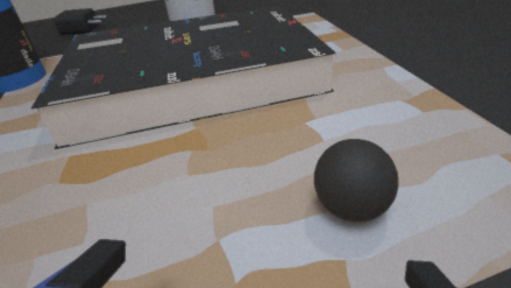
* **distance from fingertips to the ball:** 6.0 centimeters
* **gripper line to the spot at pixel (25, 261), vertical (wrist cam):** 3.1 centimeters down
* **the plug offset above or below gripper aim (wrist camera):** 13.6 centimeters up
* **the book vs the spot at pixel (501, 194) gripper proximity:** The spot at pixel (501, 194)
